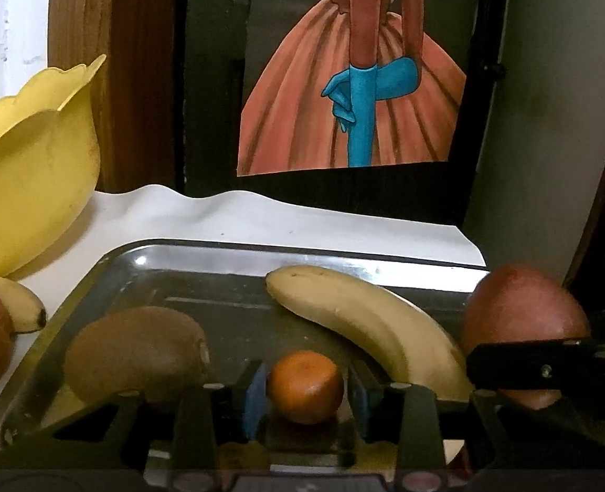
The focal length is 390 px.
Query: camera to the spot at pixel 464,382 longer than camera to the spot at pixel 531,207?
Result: No.
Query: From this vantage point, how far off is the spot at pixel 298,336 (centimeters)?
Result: 20.9 cm.
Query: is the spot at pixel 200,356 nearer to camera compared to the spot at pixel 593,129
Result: Yes.
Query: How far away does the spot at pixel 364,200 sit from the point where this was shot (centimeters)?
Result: 87.4 cm.
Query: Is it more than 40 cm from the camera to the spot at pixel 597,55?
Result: Yes.
